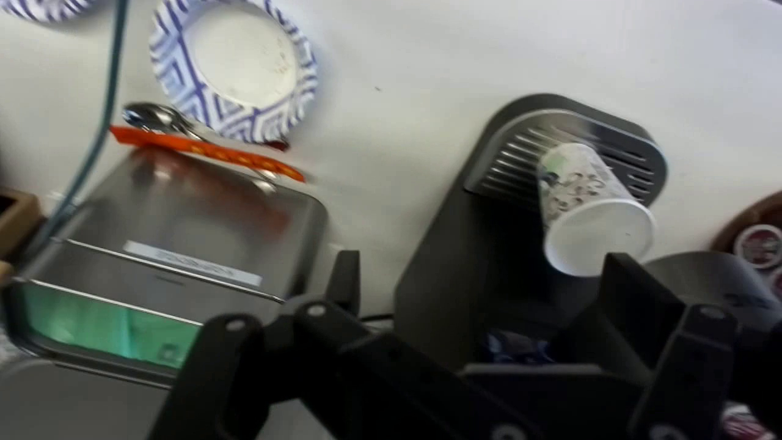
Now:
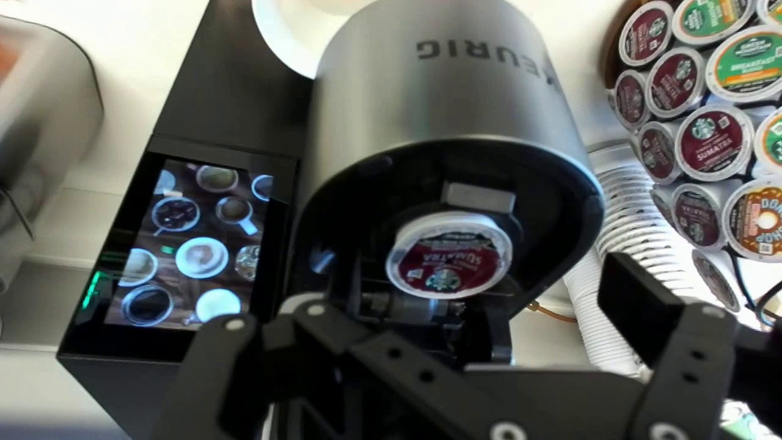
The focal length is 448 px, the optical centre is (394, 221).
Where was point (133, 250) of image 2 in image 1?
hidden
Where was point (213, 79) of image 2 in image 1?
[490, 269]
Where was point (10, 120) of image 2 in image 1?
[297, 271]
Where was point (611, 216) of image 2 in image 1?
hidden
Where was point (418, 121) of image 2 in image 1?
hidden
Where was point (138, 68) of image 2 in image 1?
[360, 231]
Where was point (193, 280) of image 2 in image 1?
hidden
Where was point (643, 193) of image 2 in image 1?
hidden
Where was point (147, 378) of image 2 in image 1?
out of view
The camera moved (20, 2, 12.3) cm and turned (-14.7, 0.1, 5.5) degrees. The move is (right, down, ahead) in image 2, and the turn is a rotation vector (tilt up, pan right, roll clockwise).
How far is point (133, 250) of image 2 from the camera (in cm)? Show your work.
Match in image 1: hidden, so can't triangulate
Estimated depth ≈ 20.6 cm
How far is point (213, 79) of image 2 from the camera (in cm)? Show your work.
Match in image 1: (490, 269)
Lens distortion: small
Without the rotation = (490, 269) rotated by (14.7, -0.1, -5.5) degrees = (489, 144)
Parallax in x = 489 - 213 = 276 px
Pixels from centre = 489 - 394 = 95 px
Depth = (focal length · move right - pixels from centre · move ahead) / parallax = (448 · 20 - 95 · 12.3) / 276 = (8960 - 1168.5) / 276 = 7791.5 / 276 = 28.2 cm
